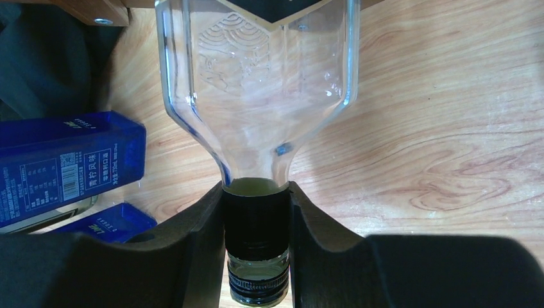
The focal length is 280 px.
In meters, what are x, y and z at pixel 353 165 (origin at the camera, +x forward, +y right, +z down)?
(0.174, 0.053, 0.008)

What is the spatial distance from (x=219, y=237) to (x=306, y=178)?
0.305 ft

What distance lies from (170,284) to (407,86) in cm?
14.7

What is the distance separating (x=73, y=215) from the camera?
0.322 metres

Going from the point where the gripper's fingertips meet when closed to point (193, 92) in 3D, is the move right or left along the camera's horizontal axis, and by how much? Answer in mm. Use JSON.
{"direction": "left", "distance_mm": 22}

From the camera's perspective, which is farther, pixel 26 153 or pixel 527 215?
pixel 26 153

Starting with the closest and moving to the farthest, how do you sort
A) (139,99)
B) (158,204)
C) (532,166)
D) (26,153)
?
(532,166) → (26,153) → (139,99) → (158,204)

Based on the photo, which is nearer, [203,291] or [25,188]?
[203,291]

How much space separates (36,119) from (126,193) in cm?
11.5

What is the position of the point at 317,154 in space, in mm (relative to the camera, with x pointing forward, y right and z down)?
(184, 32, 2)

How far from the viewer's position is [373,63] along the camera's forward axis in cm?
15.5

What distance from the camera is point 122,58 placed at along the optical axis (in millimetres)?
262

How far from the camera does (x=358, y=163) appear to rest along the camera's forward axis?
171 mm

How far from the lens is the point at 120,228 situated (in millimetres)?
272

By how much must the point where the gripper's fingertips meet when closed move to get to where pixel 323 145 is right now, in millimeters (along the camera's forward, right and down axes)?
(31, 41, -24)

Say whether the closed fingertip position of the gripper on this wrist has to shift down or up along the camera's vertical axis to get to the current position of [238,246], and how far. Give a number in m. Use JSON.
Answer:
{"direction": "down", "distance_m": 0.021}

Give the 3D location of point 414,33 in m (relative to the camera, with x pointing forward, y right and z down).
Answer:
(0.142, 0.075, -0.062)

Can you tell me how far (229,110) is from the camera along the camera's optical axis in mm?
104

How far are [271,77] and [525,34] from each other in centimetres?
11.7

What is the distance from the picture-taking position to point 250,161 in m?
0.112

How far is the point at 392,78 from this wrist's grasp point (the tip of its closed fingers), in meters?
0.095

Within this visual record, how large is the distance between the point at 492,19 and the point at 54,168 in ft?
0.937

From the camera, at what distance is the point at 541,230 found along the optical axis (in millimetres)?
134

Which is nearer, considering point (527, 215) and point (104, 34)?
point (527, 215)

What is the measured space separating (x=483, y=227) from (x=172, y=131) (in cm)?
23.5

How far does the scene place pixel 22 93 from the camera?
0.225 m

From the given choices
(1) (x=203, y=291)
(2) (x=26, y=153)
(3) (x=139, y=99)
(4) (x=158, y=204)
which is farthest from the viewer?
(4) (x=158, y=204)
